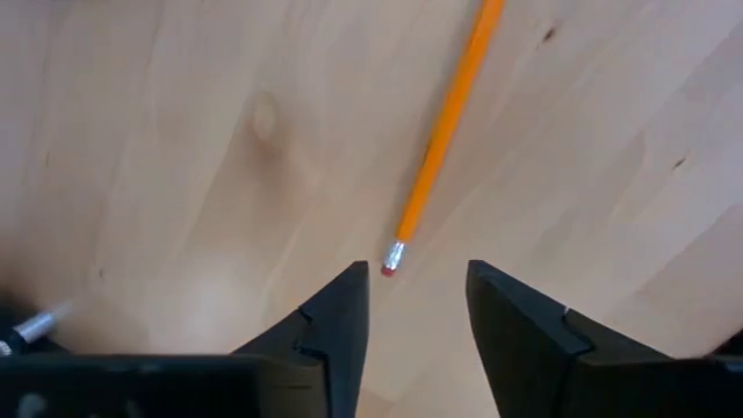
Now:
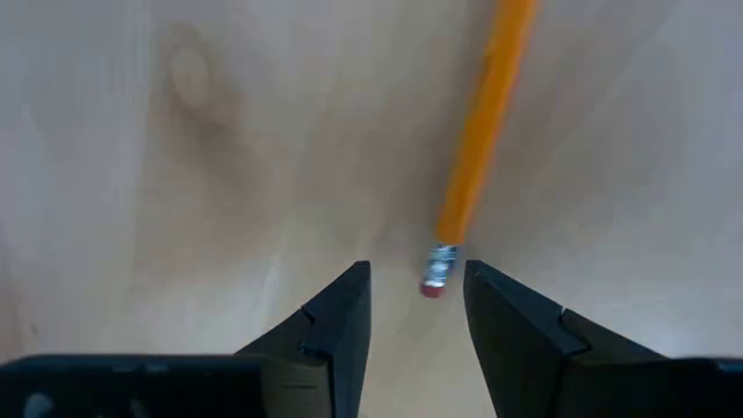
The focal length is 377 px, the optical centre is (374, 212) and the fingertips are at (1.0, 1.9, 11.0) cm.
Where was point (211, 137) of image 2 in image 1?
[269, 161]
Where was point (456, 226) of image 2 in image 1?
[408, 231]
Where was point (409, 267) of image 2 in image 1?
[374, 255]
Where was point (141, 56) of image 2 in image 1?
[237, 107]
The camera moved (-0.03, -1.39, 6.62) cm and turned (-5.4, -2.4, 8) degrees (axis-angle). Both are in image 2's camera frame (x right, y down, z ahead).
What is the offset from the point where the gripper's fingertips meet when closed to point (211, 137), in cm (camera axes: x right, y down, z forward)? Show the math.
Match in image 1: (269, 161)
Lens distortion: small
With the camera's turn undone = (269, 161) rotated by (5.4, 2.4, -8) degrees = (276, 139)
Shift in x = 276 - 211 = 65 px
Pixels from centre = 276 - 374 = -98 px
Depth = (focal length * move right - pixels from centre * move ahead) / shift = (377 * (-0.03) - (-98) * 6.62) / 65 = (-11.31 - (-648.76)) / 65 = 637.45 / 65 = 9.8 cm
Right of the camera = (x - centre x) * depth / focal length = (211 - 374) * 9.8 / 377 = -4.2 cm
Down from the camera = (y - centre y) * depth / focal length = (137 - 212) * 9.8 / 377 = -1.9 cm
From the fingertips = (right, down, depth) - fingertips = (-4.2, -1.9, 9.8) - (1.0, 1.9, 11.0) = (-5.2, -3.8, -1.2) cm
Would the fingertips close on that exact spot? no
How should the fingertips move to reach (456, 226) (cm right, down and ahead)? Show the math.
Match in image 1: (408, 231)
Lens distortion: small
With the camera's turn undone = (408, 231) rotated by (5.4, 2.4, -8) degrees = (424, 190)
Shift in y = 190 - 226 = -36 px
Pixels from centre = 190 - 212 = -22 px
Depth = (focal length * move down - pixels from centre * move ahead) / shift = (377 * (-1.39) - (-22) * 6.62) / (-36) = (-524.03 - (-145.64)) / (-36) = -378.39 / (-36) = 10.5 cm
Right of the camera = (x - centre x) * depth / focal length = (456 - 374) * 10.5 / 377 = 2.3 cm
Down from the camera = (y - centre y) * depth / focal length = (226 - 212) * 10.5 / 377 = 0.4 cm
From the fingertips = (right, down, depth) - fingertips = (2.3, 0.4, 10.5) - (1.0, 1.9, 11.0) = (1.3, -1.5, -0.5) cm
Would the fingertips close on that exact spot? maybe
